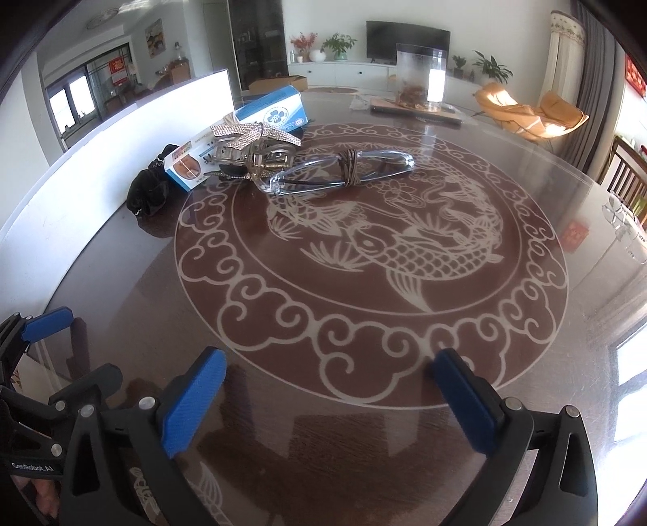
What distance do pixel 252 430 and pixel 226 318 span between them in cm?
6.4

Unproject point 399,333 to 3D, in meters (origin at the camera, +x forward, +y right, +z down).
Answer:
(0.124, 0.037, 0.029)

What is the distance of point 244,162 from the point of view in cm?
18.1

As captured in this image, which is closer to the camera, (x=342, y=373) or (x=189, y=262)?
(x=342, y=373)

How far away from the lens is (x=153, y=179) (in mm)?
181

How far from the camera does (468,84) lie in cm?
159.3

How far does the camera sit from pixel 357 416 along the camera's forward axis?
0.100 meters

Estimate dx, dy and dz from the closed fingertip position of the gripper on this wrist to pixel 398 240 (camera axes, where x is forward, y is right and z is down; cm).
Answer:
(3.3, 4.6, -6.1)

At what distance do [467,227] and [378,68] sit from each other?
272.4 centimetres

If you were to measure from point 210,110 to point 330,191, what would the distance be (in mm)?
289

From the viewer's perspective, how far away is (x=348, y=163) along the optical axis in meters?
0.183

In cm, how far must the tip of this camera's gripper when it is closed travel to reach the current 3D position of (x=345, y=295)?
3.0

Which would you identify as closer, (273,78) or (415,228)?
(415,228)

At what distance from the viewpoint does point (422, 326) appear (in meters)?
0.125

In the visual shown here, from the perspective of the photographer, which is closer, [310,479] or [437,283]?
[310,479]

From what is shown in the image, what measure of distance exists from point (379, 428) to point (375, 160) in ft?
0.755

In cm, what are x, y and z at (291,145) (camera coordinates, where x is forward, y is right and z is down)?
(18.6, -3.1, -11.1)

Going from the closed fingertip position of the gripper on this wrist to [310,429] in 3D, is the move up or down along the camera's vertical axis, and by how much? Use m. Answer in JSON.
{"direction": "down", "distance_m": 0.032}

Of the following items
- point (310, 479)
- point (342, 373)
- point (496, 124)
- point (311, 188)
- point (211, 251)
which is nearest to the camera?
point (310, 479)

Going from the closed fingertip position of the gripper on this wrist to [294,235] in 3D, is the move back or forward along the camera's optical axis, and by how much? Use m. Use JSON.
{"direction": "forward", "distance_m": 0.039}

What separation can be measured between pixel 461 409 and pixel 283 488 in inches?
3.28

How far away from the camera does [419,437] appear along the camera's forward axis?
3.62 inches

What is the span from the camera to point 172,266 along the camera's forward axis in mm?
158

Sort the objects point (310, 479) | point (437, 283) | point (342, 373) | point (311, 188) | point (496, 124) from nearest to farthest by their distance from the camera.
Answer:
point (310, 479), point (342, 373), point (437, 283), point (311, 188), point (496, 124)

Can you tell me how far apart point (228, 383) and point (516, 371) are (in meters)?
0.157

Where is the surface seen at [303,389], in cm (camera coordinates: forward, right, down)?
(10.9, -1.1, 5.3)

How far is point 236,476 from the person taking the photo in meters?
0.082
